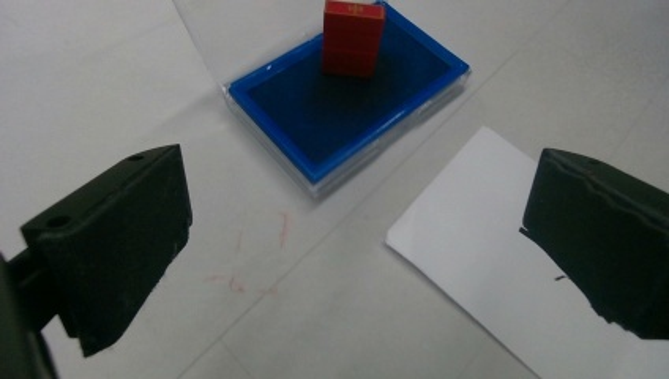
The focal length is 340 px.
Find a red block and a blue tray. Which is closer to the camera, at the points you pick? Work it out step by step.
Red block: at (354, 21), depth ≈ 17.9 cm
Blue tray: at (321, 114), depth ≈ 20.1 cm
Compare the depths: 17.9 < 20.1
Closer to the camera: red block
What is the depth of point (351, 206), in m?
0.191
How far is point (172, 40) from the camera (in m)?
0.240
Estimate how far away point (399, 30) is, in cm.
23.5
